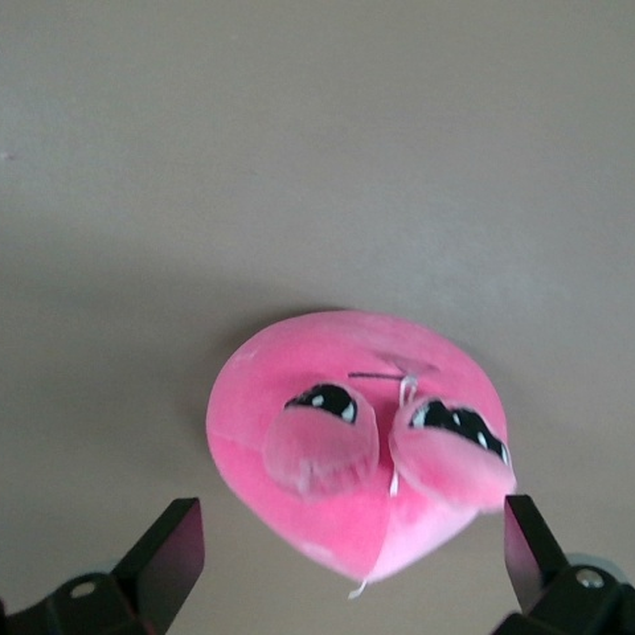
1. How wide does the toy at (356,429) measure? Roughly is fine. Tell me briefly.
Measured across, the toy at (356,429) comes to 16 centimeters.
